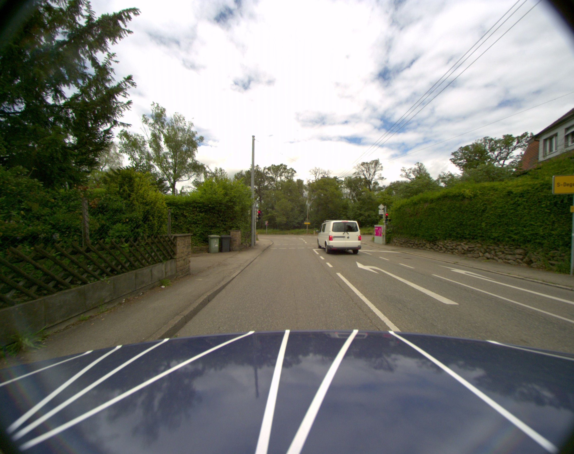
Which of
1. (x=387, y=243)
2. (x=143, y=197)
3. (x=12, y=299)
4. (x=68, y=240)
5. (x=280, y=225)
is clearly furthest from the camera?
(x=280, y=225)

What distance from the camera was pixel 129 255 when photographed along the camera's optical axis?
13.3 ft

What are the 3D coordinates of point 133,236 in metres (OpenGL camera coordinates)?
(-3.81, -0.18, -4.95)

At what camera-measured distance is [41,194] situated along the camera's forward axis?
12.3ft

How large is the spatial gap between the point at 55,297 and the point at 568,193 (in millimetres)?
12968

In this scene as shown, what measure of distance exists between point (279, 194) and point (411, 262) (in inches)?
1927

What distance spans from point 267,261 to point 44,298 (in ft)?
25.6

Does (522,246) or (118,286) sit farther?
(522,246)

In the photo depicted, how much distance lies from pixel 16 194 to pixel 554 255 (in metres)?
14.5

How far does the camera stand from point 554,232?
7.06m

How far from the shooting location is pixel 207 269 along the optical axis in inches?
308

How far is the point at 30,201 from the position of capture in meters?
3.54

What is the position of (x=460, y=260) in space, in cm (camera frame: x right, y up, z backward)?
(883, -162, -1033)

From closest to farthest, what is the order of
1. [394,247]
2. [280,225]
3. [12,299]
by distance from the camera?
[12,299], [394,247], [280,225]

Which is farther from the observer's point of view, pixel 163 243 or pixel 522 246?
pixel 522 246

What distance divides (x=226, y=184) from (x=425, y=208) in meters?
13.0

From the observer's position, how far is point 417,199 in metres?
14.1

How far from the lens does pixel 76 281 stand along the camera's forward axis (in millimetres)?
3067

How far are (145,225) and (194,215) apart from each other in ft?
20.2

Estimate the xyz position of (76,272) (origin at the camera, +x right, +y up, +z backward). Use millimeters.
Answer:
(-3228, -667, -3074)

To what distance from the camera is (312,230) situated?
47.5 meters

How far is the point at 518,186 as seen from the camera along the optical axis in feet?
27.3

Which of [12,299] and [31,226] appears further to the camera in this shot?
[31,226]
